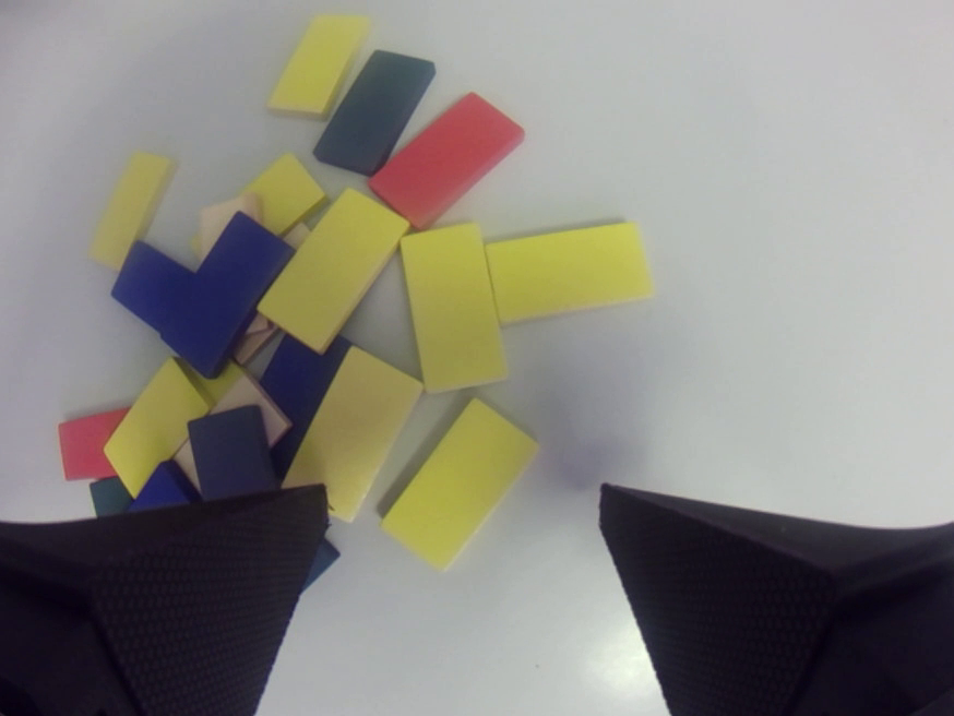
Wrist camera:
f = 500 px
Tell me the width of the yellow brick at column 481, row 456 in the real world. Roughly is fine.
approx. 2 centimetres
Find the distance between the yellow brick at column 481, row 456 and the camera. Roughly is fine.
approx. 12 centimetres
